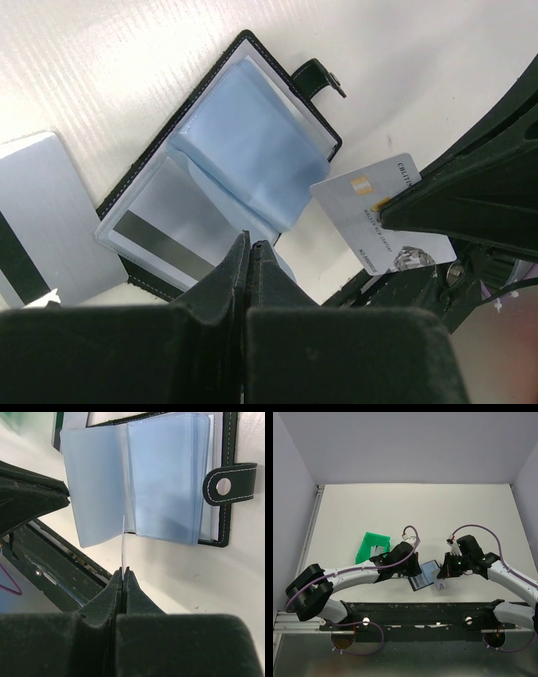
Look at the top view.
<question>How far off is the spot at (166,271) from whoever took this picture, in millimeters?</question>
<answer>Roughly 191 mm.</answer>
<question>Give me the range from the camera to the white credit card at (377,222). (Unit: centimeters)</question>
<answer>18.1 cm.</answer>
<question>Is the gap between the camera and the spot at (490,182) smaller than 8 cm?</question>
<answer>no</answer>
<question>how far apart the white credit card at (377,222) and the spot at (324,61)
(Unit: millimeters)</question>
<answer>I'd say 122 mm.</answer>
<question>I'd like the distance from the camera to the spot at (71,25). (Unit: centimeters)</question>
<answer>15.4 cm from the camera.</answer>
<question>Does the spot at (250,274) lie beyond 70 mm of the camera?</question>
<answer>yes</answer>
